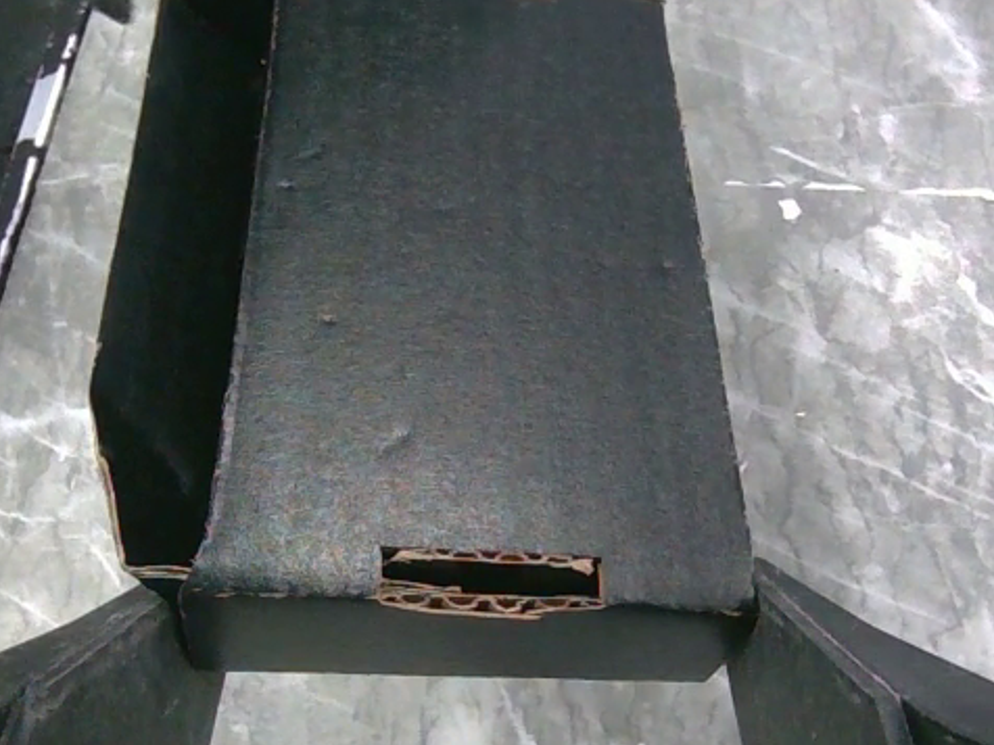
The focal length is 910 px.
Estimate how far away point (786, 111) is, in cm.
29.1
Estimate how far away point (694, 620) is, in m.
0.13
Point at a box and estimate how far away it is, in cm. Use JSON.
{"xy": [406, 391], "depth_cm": 13.0}
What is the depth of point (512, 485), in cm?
12.6
